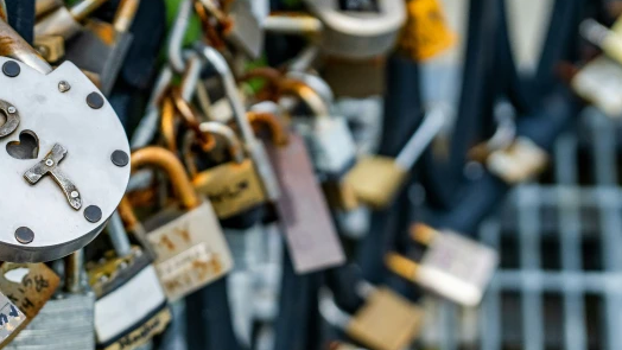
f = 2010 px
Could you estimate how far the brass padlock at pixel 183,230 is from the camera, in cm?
88.4 centimeters
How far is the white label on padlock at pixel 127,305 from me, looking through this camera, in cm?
83.5 centimeters
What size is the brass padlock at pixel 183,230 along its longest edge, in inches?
2.5 inches
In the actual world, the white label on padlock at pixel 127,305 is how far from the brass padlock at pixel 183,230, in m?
0.062 meters
